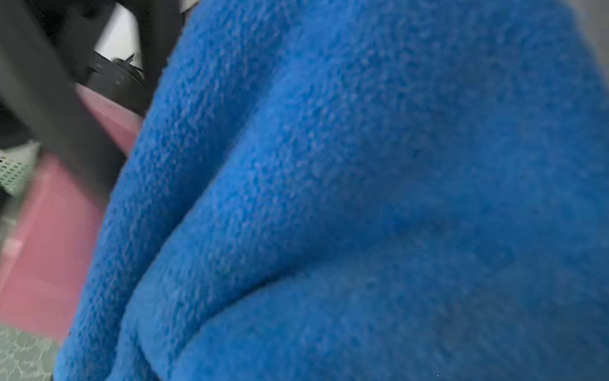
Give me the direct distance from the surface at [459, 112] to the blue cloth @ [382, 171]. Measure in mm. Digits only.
14

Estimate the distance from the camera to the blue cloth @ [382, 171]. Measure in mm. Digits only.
68

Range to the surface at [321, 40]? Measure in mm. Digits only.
65

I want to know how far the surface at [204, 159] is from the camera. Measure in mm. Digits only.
73

